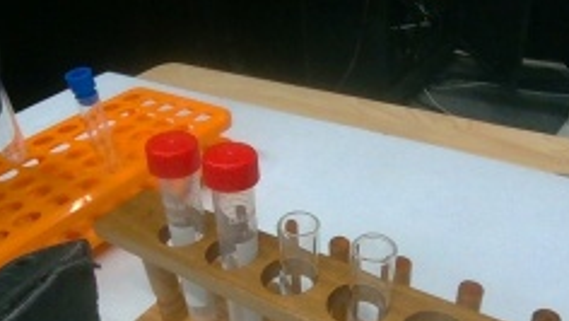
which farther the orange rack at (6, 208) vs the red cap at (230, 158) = orange rack
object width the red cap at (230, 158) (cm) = 1.9
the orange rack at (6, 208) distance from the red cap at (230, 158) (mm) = 226
